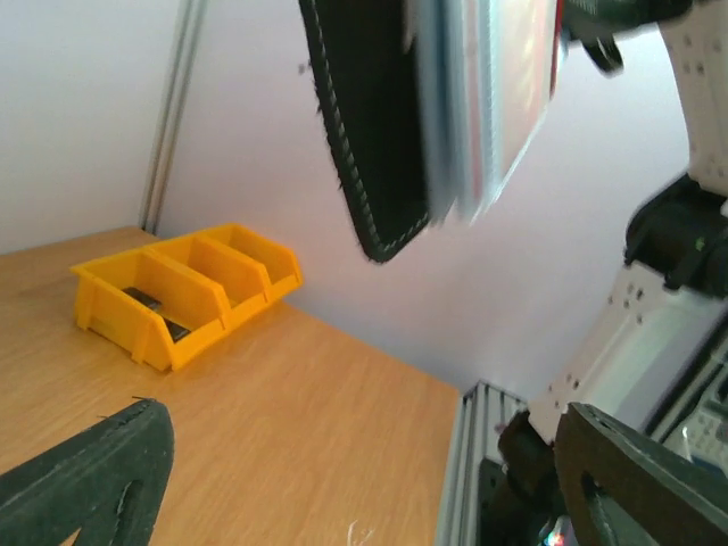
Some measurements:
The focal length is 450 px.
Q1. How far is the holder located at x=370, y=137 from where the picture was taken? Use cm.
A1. approximately 8.6 centimetres

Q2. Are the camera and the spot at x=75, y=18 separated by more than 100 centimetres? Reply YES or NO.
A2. NO

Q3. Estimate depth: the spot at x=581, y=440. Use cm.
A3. approximately 9.1 centimetres

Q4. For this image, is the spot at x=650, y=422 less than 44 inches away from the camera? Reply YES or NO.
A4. YES

